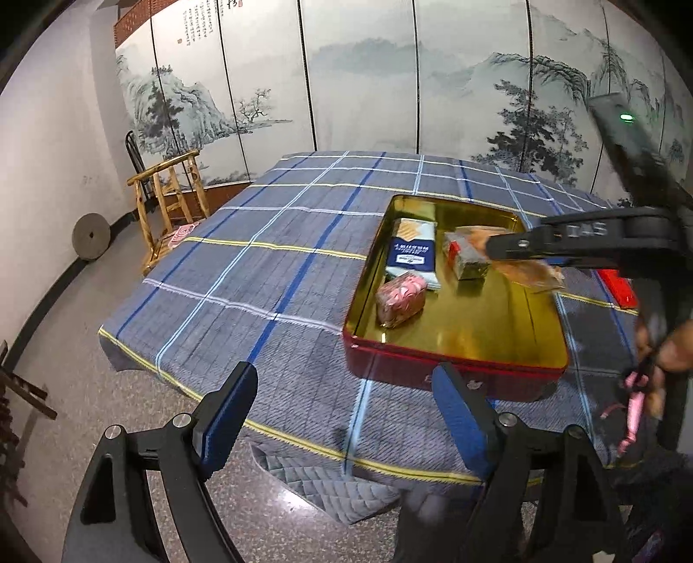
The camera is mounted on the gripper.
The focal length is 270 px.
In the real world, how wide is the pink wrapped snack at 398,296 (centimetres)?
Somewhere near 5.3cm.
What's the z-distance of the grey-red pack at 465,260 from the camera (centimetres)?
I'd estimate 25.9cm.
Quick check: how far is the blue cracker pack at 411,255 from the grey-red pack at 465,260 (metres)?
It's about 0.060m.
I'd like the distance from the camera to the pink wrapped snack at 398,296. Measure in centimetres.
About 22.0cm from the camera.
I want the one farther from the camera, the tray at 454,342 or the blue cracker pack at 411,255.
The blue cracker pack is further.
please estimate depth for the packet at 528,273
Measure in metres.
Depth: 0.166m.
